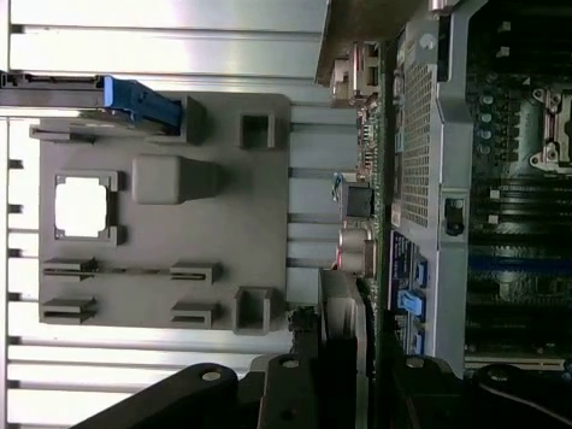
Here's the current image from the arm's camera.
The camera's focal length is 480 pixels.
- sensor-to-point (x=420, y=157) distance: 29.2 centimeters
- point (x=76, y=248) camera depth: 42.5 centimeters
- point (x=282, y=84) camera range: 41.1 centimeters
